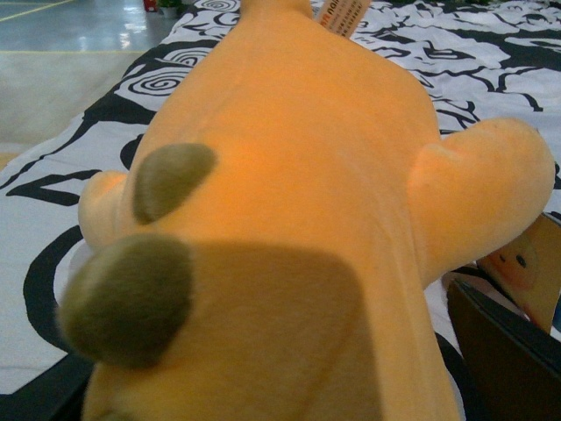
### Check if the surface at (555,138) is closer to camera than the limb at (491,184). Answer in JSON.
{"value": false}

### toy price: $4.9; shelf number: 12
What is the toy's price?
$4.9

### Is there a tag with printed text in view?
Yes, there is a tag with printed text near the top.

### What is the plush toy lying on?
A black and white patterned fabric

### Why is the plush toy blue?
The plush toy isn't blue; it's orange-yellow.

